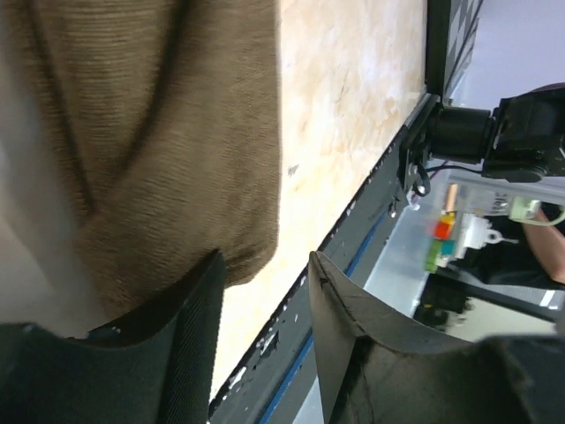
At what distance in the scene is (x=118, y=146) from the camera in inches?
3.65

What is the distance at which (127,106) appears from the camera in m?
0.090

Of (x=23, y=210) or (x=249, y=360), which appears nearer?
(x=23, y=210)

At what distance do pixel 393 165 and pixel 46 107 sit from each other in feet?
1.136

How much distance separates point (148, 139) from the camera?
3.81 inches

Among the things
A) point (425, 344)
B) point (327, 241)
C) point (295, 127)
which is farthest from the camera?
point (327, 241)

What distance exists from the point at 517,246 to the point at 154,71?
5.565 ft

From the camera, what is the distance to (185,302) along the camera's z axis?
0.301ft

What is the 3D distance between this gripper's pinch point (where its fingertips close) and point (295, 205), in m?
0.073

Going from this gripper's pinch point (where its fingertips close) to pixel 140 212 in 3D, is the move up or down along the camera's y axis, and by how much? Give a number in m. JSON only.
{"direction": "up", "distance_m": 0.019}

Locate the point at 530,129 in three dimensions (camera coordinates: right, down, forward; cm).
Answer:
(24.4, -8.1, 38.5)

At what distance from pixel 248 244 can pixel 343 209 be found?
16.6cm

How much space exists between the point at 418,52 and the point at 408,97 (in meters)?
0.043

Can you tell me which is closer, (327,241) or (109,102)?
(109,102)

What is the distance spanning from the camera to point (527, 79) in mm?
663

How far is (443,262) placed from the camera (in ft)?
2.895

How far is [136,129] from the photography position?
95 millimetres

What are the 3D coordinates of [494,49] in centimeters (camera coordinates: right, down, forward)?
(36.0, -27.7, 66.0)

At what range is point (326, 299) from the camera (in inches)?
4.01

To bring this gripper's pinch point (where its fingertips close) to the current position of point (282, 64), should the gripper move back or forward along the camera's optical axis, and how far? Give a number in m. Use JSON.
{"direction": "forward", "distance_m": 0.020}

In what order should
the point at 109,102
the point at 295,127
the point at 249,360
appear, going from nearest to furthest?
the point at 109,102
the point at 295,127
the point at 249,360

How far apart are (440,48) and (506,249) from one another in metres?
1.390

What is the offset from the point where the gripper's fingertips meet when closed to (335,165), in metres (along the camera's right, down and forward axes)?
(0.042, -0.050, 0.106)

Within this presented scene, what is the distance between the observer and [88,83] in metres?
0.082

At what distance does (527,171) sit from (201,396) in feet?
1.324

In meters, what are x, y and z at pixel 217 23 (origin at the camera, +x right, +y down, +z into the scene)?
(-0.017, -0.050, 0.100)

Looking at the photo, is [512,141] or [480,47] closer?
[512,141]
